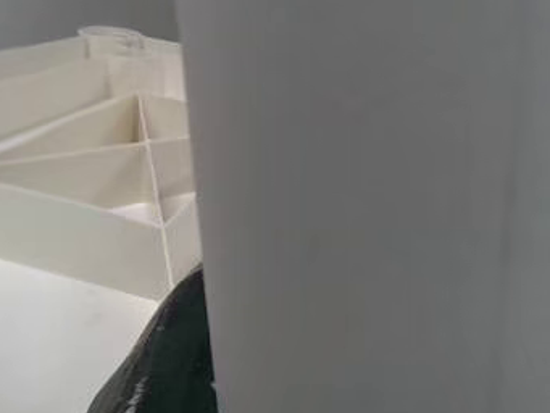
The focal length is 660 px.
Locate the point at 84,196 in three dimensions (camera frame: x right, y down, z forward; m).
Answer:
(-0.103, -0.006, 0.367)

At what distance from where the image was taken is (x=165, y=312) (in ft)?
0.24

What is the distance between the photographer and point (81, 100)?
1.652 ft

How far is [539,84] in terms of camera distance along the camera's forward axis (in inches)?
2.13

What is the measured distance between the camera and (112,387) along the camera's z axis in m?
0.07

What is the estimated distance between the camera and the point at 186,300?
0.239ft

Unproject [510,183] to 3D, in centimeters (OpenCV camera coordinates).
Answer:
(2.1, -0.2, 5.6)

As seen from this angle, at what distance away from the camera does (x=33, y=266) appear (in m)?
0.31

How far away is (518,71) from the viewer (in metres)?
0.05

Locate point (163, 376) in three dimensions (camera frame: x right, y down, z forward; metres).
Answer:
(-0.011, 0.016, 0.064)

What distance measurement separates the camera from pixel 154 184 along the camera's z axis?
37.5 cm

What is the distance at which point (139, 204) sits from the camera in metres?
0.37
